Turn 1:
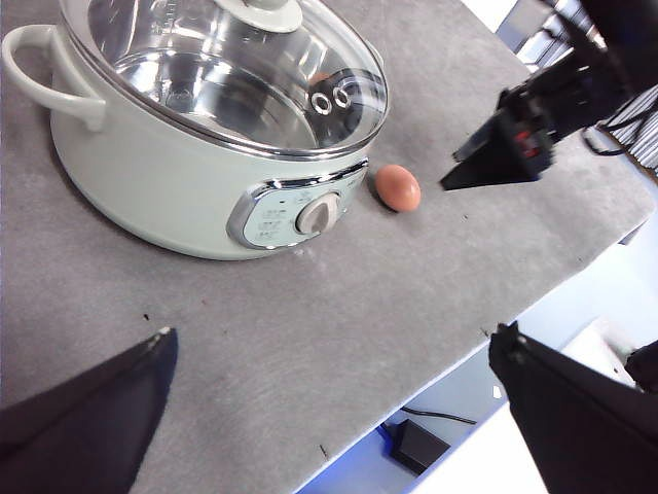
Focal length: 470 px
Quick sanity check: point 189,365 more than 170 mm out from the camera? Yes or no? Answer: yes
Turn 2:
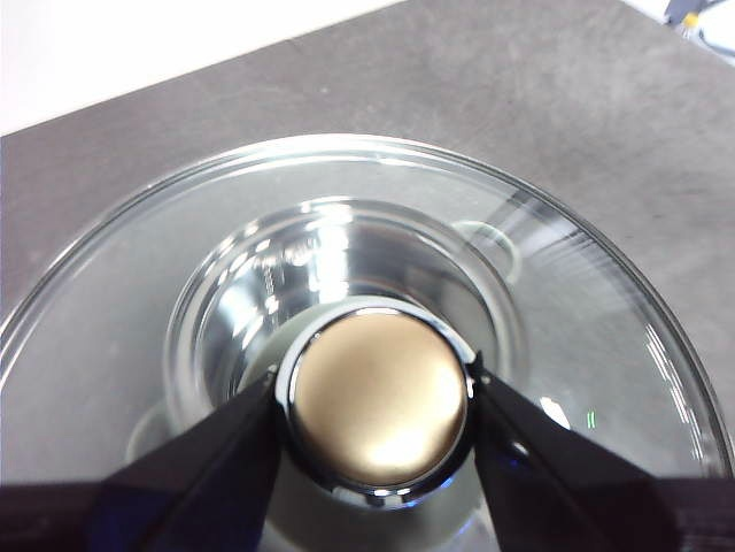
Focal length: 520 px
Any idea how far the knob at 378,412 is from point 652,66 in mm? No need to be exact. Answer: Roughly 902 mm in a straight line.
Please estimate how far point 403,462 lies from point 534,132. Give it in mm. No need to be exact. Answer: I get 681 mm.
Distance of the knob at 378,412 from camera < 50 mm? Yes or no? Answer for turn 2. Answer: no
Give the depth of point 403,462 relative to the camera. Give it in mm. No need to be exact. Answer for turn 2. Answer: Looks like 101 mm.
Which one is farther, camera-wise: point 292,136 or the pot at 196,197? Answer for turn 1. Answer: The more distant is point 292,136.
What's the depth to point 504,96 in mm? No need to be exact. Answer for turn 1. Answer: That's 417 mm.
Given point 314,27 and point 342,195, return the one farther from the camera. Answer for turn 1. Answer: The farther one is point 314,27.
